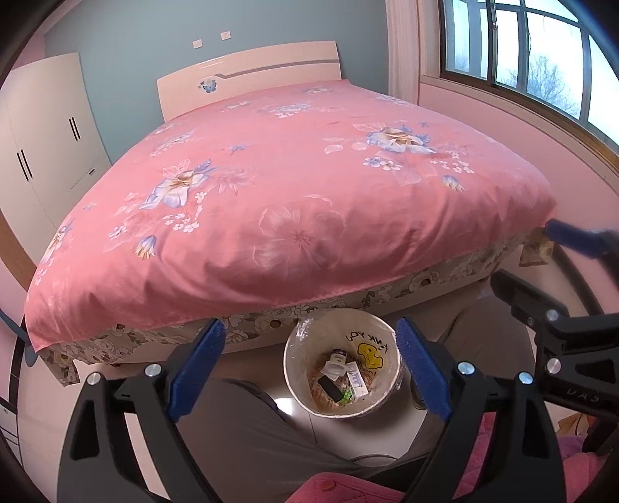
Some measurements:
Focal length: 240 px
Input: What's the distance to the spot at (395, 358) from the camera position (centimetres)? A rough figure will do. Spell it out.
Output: forty-five centimetres
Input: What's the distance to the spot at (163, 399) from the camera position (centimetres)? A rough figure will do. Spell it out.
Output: six centimetres
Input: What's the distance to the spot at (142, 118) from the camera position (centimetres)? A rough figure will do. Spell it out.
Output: one hundred sixty-five centimetres
